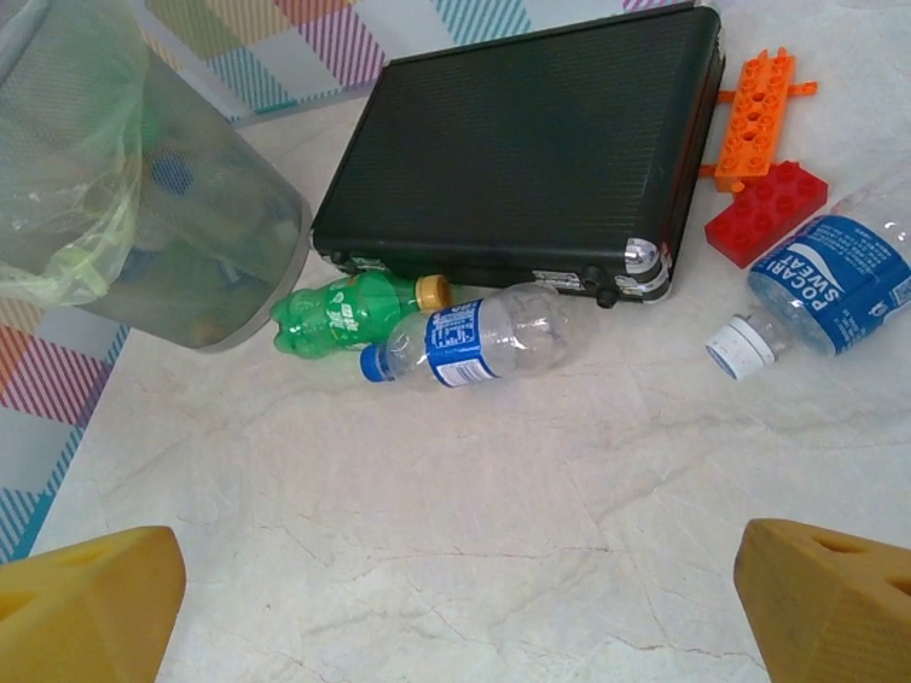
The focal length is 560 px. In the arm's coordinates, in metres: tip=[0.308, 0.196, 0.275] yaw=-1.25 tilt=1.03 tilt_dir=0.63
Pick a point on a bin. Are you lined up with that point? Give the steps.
Bin: at (128, 185)
Where the gripper would land if lowered straight down: (685, 615)
Offset right in the image ≈ -0.309 m
Offset up in the image ≈ 0.291 m
Image right, in the arm's axes = (cos(yaw), sin(yaw)) = (cos(-1.25), sin(-1.25)) = (0.315, -0.949)
Image up, in the arm's axes = (-sin(yaw), cos(yaw)) = (0.949, 0.315)
Move = offset right * image right + offset up * image up = -0.309 * (0.315, -0.949) + 0.291 * (0.949, 0.315) = (0.179, 0.385) m
New position = tip + move = (0.308, 0.196) + (0.179, 0.385) = (0.487, 0.581) m
Distance to move = sqrt(0.179^2 + 0.385^2) = 0.425 m
Lined up (within 0.02 m)? 0.425 >= 0.02, so no
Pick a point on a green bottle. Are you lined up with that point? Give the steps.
Green bottle: at (342, 313)
Where the gripper would land if lowered straight down: (685, 615)
Offset right in the image ≈ -0.201 m
Offset up in the image ≈ 0.215 m
Image right, in the arm's axes = (cos(yaw), sin(yaw)) = (cos(-1.25), sin(-1.25)) = (0.315, -0.949)
Image up, in the arm's axes = (-sin(yaw), cos(yaw)) = (0.949, 0.315)
Move = offset right * image right + offset up * image up = -0.201 * (0.315, -0.949) + 0.215 * (0.949, 0.315) = (0.141, 0.258) m
New position = tip + move = (0.308, 0.196) + (0.141, 0.258) = (0.449, 0.454) m
Distance to move = sqrt(0.141^2 + 0.258^2) = 0.294 m
Lined up (within 0.02 m)? 0.294 >= 0.02, so no
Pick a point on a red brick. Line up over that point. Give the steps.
Red brick: at (762, 214)
Where the gripper would land if lowered straight down: (685, 615)
Offset right in the image ≈ 0.092 m
Offset up in the image ≈ 0.217 m
Image right, in the arm's axes = (cos(yaw), sin(yaw)) = (cos(-1.25), sin(-1.25)) = (0.315, -0.949)
Image up, in the arm's axes = (-sin(yaw), cos(yaw)) = (0.949, 0.315)
Move = offset right * image right + offset up * image up = 0.092 * (0.315, -0.949) + 0.217 * (0.949, 0.315) = (0.235, -0.019) m
New position = tip + move = (0.308, 0.196) + (0.235, -0.019) = (0.543, 0.177) m
Distance to move = sqrt(0.235^2 + (-0.019)^2) = 0.236 m
Lined up before moving (within 0.02 m)? 0.236 >= 0.02, so no
